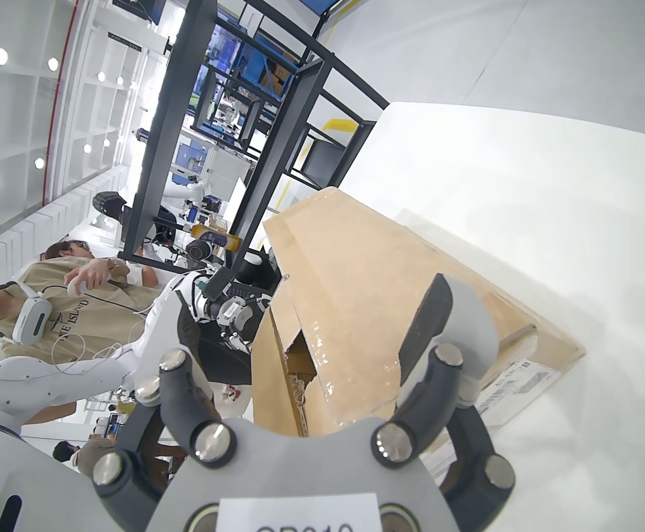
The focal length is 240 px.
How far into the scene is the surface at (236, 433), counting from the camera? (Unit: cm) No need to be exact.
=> 6 centimeters or so.
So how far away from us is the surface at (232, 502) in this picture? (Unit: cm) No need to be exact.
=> Depth: 5 centimeters.
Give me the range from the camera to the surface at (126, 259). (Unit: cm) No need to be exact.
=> Looks like 72 centimeters.
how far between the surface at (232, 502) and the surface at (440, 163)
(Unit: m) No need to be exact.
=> approx 0.49 meters
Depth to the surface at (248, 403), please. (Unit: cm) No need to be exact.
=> Around 134 centimeters.
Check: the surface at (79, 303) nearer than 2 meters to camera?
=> Yes
